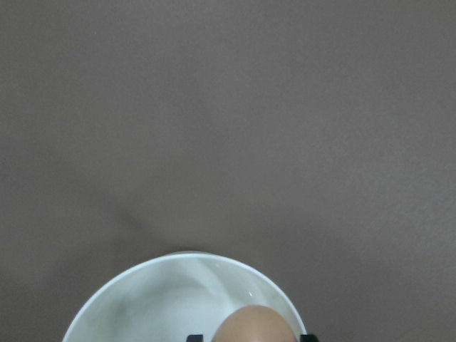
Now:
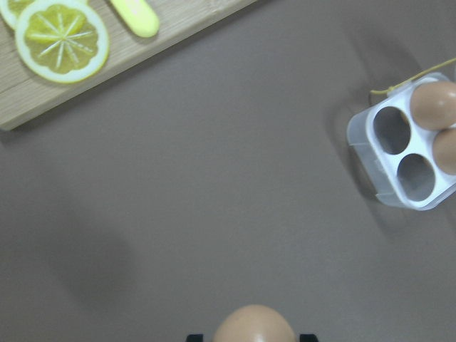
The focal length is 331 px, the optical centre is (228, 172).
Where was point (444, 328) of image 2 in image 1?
out of view
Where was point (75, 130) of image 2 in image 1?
out of view
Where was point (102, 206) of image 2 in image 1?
out of view
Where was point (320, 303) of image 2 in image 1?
out of view
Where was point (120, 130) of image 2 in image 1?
out of view
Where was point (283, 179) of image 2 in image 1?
out of view
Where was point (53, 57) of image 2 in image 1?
out of view
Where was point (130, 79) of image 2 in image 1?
out of view
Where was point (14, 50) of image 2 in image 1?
out of view
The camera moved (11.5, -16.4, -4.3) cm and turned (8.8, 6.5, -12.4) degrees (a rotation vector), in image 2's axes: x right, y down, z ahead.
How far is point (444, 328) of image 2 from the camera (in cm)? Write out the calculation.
Same point in image 1: out of view, so can't triangulate
Estimated depth ≈ 32.7 cm
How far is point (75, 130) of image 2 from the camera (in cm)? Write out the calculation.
Same point in image 1: out of view, so can't triangulate
Estimated depth ≈ 25.5 cm
